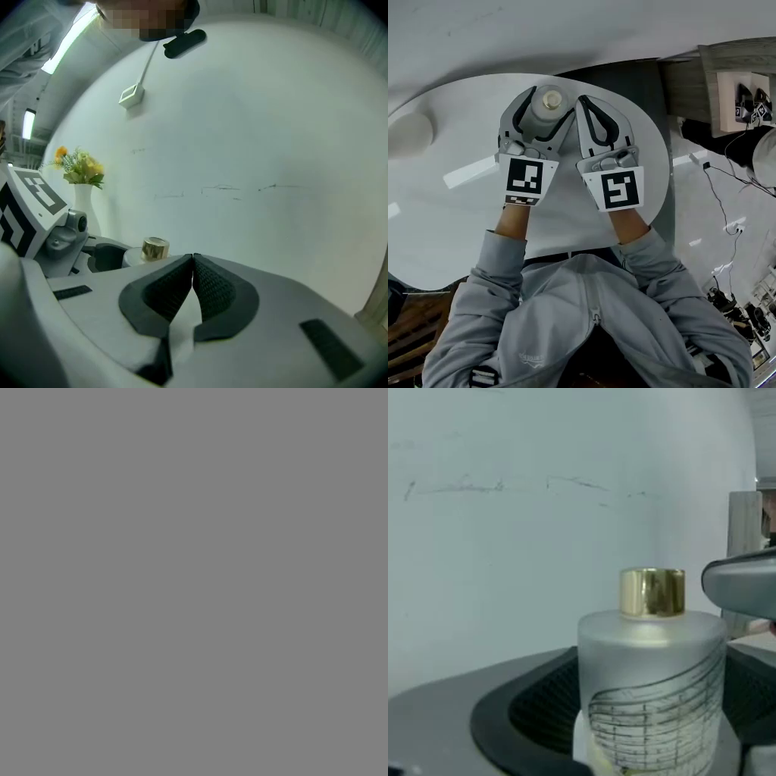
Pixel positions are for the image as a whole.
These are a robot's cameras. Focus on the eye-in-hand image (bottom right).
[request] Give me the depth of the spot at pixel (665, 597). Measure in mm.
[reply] Its depth is about 67mm.
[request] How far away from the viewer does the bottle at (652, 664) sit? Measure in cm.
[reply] I'd say 5.2cm.
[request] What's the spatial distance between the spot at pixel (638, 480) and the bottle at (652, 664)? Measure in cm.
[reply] The distance is about 28.3cm.
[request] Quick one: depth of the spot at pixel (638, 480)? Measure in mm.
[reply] Depth: 258mm.
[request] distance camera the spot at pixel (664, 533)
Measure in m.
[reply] Looks like 0.316m.
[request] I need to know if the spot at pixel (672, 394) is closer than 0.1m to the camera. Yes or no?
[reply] no
